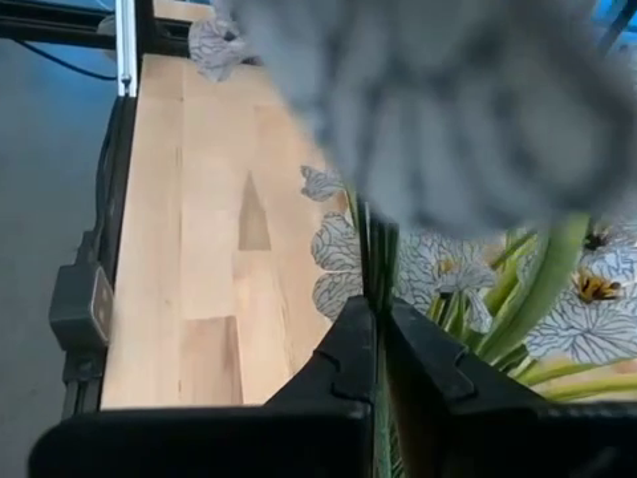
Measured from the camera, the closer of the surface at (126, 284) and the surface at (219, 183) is the surface at (126, 284).
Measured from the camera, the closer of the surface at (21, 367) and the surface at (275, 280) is the surface at (275, 280).
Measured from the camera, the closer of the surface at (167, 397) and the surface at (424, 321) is the surface at (424, 321).
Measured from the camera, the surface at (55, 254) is 1.335m away.
